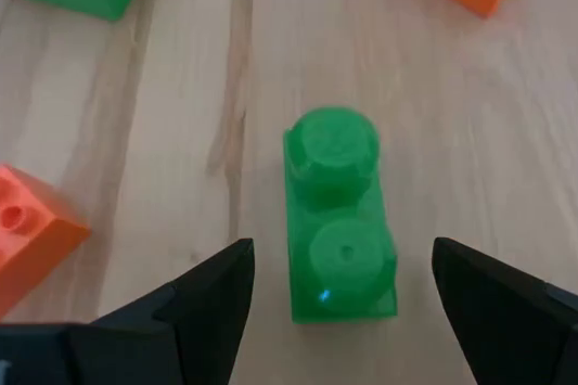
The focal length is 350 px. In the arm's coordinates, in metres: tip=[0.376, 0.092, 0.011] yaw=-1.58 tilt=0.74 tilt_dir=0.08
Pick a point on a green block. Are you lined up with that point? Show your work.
Green block: at (338, 221)
Where the gripper would land, going straight down: (341, 252)
Error right in the picture ≈ -0.001 m
Error up in the picture ≈ 0.003 m
Picture right, in the arm's axes = (cos(yaw), sin(yaw)) = (cos(-1.58), sin(-1.58)) = (-0.009, -1.000)
Picture up, in the arm's axes = (-sin(yaw), cos(yaw)) = (1.000, -0.009)
Move = error right × picture right + error up × picture up = -0.001 × (-0.009, -1.000) + 0.003 × (1.000, -0.009) = (0.003, 0.001) m
Target = tip + move = (0.376, 0.092) + (0.003, 0.001) = (0.379, 0.093) m
Length of the move = √(0.003² + 0.001²) = 0.003 m
Lined up (within 0.02 m)? 0.003 < 0.02, so yes
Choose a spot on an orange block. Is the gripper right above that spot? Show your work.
Orange block: at (2, 239)
Where the gripper would land, going straight down: (341, 252)
Error right in the picture ≈ -0.106 m
Error up in the picture ≈ 0.002 m
Picture right, in the arm's axes = (cos(yaw), sin(yaw)) = (cos(-1.58), sin(-1.58)) = (-0.009, -1.000)
Picture up, in the arm's axes = (-sin(yaw), cos(yaw)) = (1.000, -0.009)
Move = error right × picture right + error up × picture up = -0.106 × (-0.009, -1.000) + 0.002 × (1.000, -0.009) = (0.003, 0.106) m
Target = tip + move = (0.376, 0.092) + (0.003, 0.106) = (0.379, 0.198) m
Length of the move = √(0.003² + 0.106²) = 0.106 m
Lined up (within 0.02 m)? 0.106 ≥ 0.02, so no
